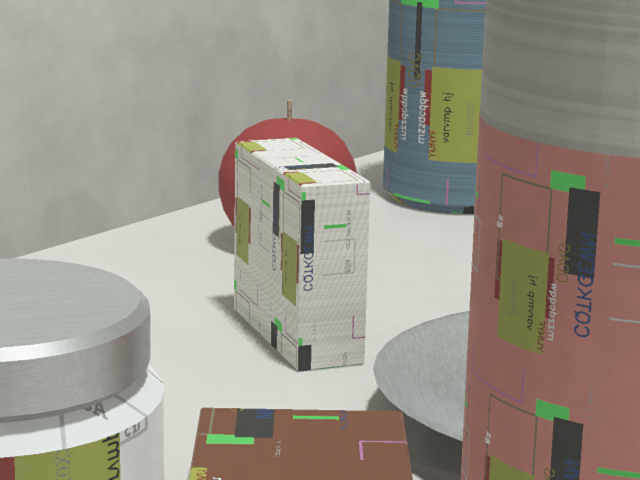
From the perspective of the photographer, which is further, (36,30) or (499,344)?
(36,30)

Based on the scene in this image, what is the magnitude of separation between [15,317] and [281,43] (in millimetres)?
975

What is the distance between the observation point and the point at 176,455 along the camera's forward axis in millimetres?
568

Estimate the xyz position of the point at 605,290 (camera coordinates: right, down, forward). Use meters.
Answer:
(0.063, 0.011, 0.351)

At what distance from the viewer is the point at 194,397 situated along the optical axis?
623mm

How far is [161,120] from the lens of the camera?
1170mm

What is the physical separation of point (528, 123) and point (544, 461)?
79mm

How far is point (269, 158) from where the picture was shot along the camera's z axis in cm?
67.5

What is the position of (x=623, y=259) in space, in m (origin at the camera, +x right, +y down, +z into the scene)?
(0.066, 0.004, 0.348)

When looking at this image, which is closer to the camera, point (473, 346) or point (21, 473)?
point (21, 473)

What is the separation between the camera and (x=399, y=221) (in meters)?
0.89

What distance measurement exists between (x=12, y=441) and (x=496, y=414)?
0.13 meters

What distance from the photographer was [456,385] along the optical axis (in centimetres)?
62.0

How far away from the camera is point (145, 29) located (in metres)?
1.14

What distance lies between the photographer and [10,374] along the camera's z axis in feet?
0.97

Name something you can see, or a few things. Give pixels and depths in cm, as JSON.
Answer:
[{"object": "box", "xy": [301, 252], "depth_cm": 63.9}]

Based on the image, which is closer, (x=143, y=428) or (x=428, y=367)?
(x=143, y=428)

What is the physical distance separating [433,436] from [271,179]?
0.14 m
